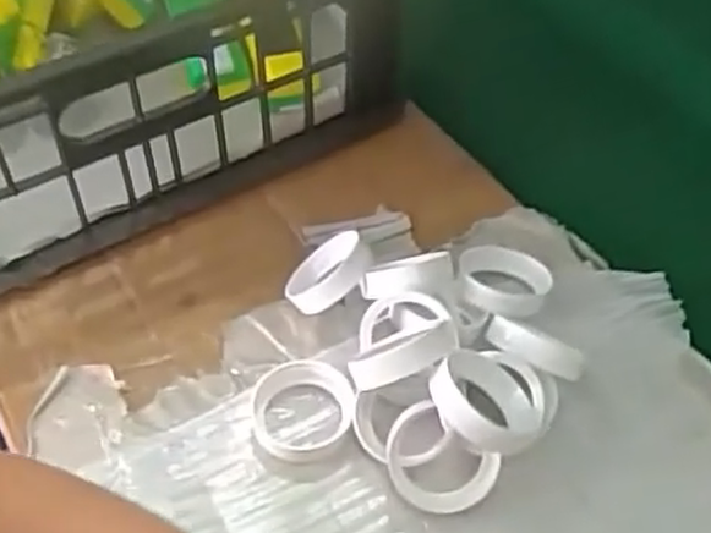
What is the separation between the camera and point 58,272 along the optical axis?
54.5 cm

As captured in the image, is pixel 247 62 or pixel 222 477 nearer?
pixel 222 477

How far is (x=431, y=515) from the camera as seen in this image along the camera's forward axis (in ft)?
1.444

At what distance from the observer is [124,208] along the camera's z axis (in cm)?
57.1

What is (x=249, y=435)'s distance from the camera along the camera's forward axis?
46.6 cm

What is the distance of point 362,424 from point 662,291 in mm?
202

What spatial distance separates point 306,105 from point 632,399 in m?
0.281

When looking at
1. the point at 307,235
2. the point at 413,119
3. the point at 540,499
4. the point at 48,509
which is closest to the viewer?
the point at 48,509

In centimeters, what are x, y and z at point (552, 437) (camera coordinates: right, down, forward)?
(10.1, 8.8, 46.8)

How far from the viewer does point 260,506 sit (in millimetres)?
445

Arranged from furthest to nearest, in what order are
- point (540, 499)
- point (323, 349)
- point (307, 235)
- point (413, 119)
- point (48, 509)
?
point (413, 119) → point (307, 235) → point (323, 349) → point (540, 499) → point (48, 509)

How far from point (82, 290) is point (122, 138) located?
0.095 metres

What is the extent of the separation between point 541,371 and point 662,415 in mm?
77

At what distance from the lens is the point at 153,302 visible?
1.762ft

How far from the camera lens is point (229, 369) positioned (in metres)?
0.501

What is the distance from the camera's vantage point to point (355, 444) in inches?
18.11

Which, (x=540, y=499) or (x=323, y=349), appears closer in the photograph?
(x=540, y=499)

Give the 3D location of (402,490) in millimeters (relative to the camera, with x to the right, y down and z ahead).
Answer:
(23, 111, 447)

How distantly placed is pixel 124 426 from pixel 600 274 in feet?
0.935

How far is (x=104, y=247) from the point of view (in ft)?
1.843

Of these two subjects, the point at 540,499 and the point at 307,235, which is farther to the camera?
the point at 307,235

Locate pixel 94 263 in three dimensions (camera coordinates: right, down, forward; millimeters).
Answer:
(-158, -2, 552)

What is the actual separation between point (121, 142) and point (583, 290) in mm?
276
